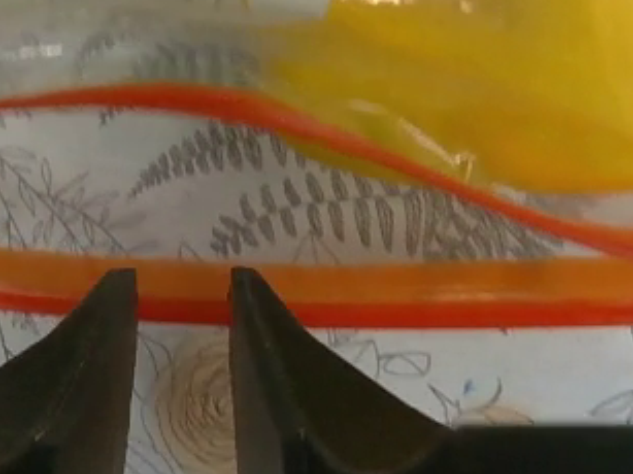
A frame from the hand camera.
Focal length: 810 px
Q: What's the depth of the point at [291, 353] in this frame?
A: ~103 millimeters.
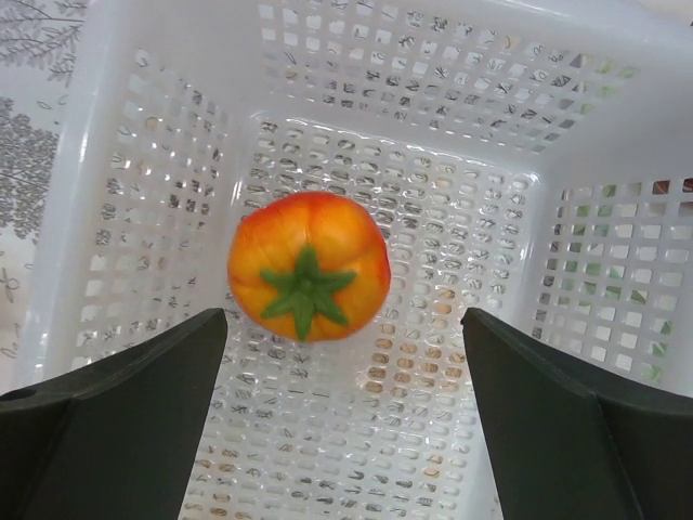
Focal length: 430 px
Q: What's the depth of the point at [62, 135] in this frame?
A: ~149 millimeters.
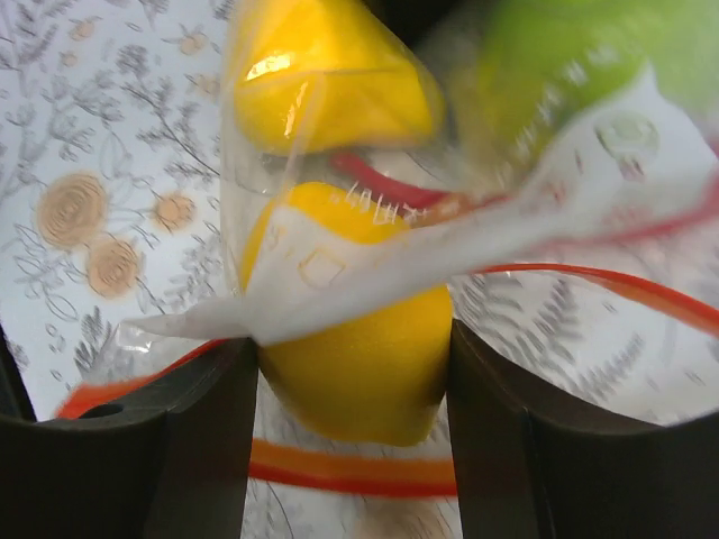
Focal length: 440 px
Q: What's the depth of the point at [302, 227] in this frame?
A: ~123 millimeters.
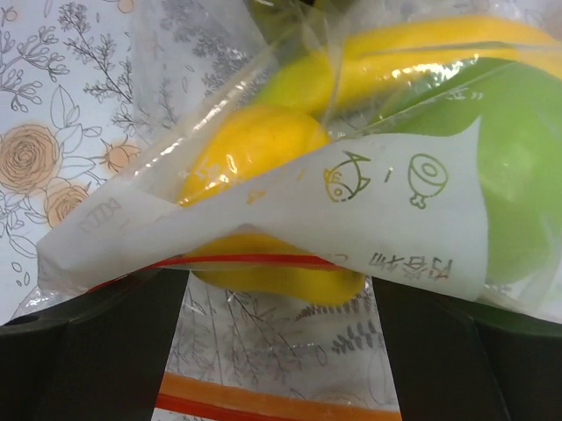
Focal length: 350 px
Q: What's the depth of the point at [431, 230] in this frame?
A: ~87 millimeters.
